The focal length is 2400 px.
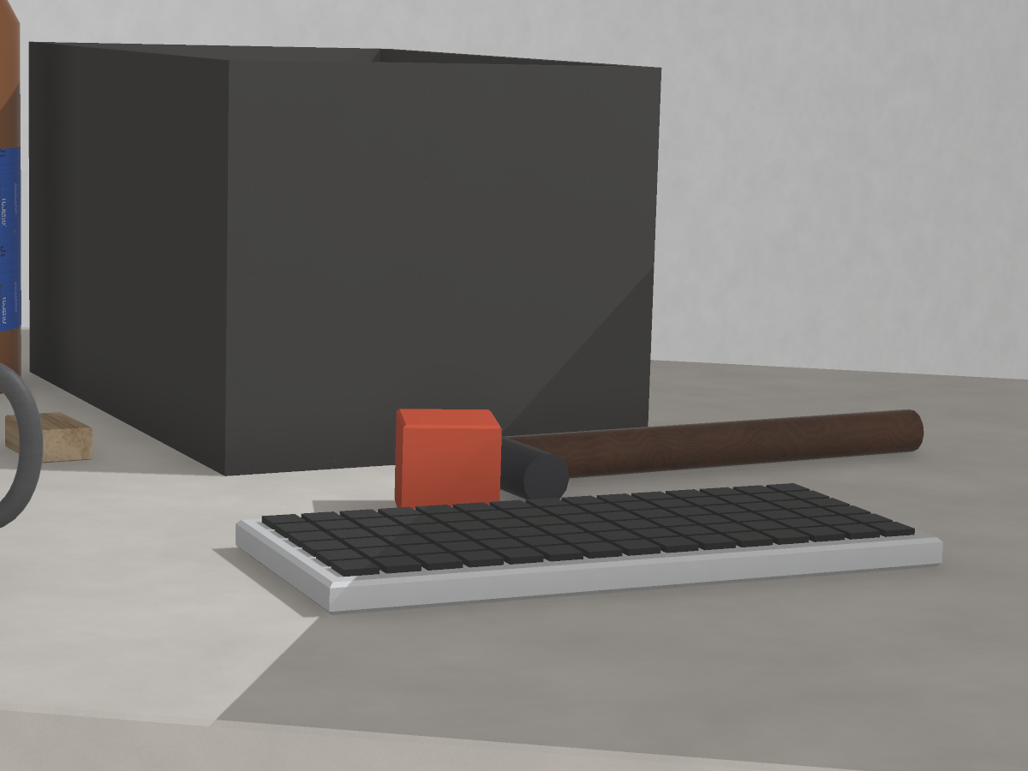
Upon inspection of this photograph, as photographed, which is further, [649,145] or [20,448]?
[649,145]

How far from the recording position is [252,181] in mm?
1259

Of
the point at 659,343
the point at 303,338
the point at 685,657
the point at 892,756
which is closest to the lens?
the point at 892,756

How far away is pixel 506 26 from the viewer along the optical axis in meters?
5.007

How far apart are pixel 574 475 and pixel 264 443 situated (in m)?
0.167

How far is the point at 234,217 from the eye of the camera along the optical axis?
49.52 inches

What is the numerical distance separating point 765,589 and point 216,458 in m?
0.359

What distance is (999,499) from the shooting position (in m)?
1.274

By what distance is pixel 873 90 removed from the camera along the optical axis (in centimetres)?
564.6

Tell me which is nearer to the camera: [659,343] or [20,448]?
[20,448]

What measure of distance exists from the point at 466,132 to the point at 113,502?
0.935 feet

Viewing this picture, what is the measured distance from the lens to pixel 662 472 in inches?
52.10

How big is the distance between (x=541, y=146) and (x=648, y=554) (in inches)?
13.67

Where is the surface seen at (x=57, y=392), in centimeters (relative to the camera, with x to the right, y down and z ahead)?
(-29.1, 0.5, 153.0)

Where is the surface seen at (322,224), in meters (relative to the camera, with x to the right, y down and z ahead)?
(-0.102, -0.086, 1.281)

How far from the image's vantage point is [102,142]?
1.444 meters

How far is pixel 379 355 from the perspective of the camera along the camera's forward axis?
1.308 metres
